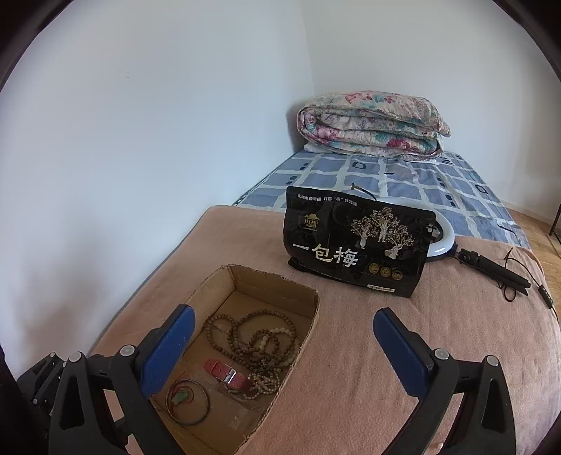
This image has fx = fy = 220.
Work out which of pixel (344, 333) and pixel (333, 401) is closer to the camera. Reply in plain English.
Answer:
Pixel (333, 401), I think.
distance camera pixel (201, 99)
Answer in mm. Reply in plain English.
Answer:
Looks like 459 mm.
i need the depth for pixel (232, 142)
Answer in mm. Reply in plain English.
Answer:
The depth is 624 mm.
